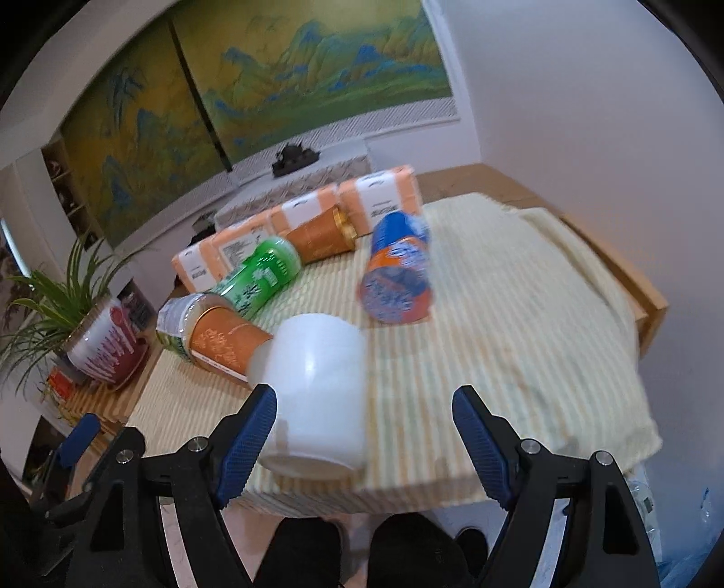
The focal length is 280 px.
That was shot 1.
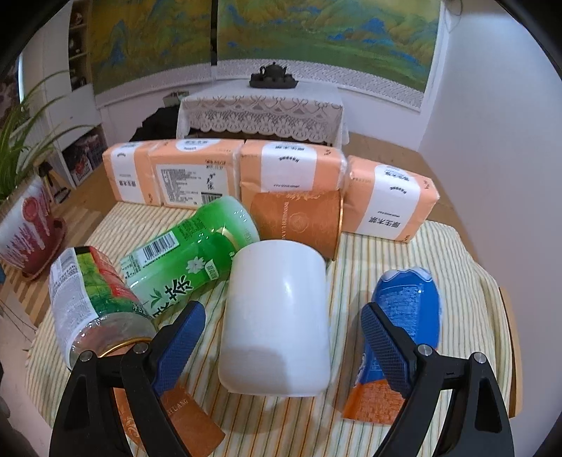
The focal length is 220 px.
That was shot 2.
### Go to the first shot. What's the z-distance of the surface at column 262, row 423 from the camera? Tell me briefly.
Close to 9.8 centimeters.

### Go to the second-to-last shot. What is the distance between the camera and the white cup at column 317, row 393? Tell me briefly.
The camera is 15.1 centimeters from the white cup at column 317, row 393.

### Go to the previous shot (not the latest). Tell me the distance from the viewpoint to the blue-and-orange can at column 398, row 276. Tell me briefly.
About 22.8 centimeters from the camera.

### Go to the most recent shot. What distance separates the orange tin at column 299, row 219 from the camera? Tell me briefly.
About 19.4 centimeters.

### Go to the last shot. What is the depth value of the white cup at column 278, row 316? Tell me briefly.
Roughly 11.6 centimeters from the viewpoint.

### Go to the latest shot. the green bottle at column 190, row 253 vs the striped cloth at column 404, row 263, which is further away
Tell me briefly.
Farther: the striped cloth

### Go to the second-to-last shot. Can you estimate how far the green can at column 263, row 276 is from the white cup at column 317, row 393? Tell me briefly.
Looks like 23.2 centimeters.

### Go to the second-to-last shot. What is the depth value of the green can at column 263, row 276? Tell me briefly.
About 33.9 centimeters.

